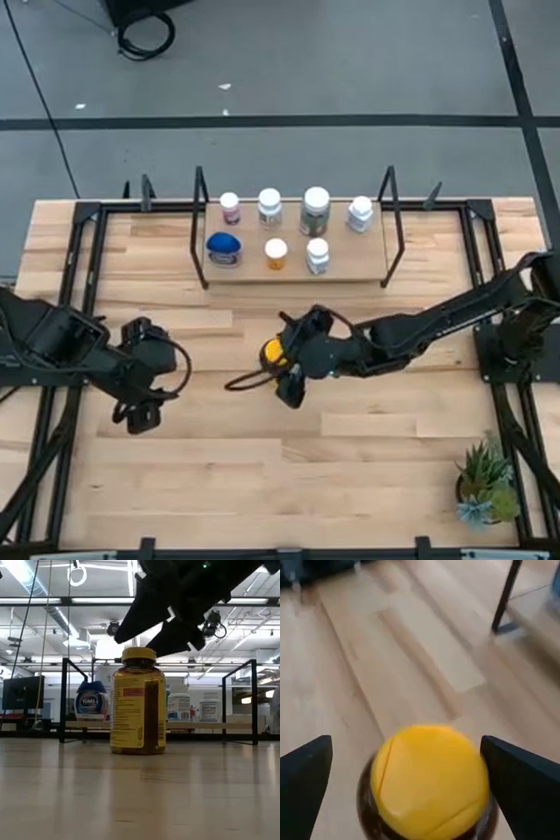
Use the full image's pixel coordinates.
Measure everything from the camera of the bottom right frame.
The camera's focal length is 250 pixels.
- my fingertips and the yellow cap located at (430, 779), less than 0.8 cm apart?
- No.
